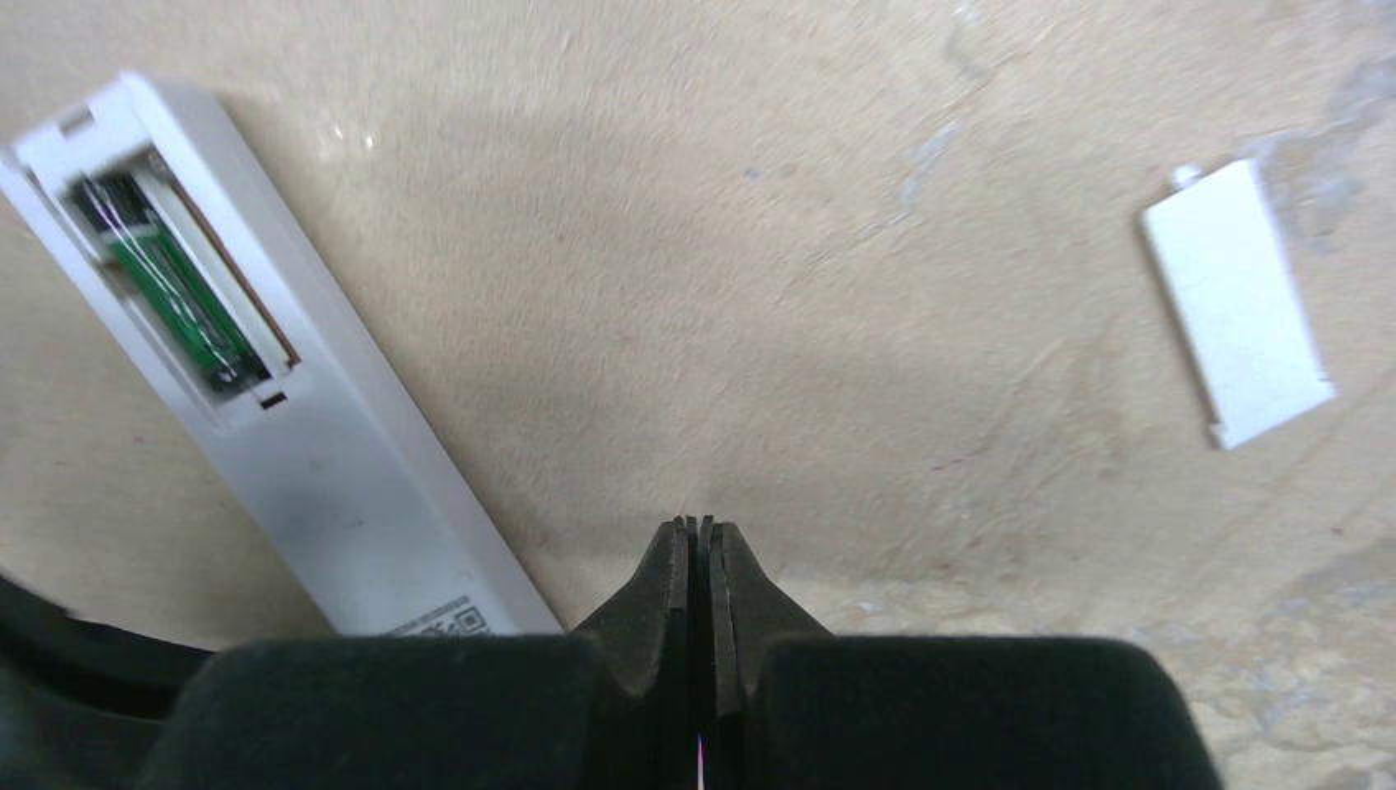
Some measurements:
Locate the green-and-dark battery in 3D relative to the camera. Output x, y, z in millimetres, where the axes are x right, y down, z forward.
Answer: (-111, -37, 131)
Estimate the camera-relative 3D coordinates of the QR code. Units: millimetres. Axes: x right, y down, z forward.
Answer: (-54, 45, 153)
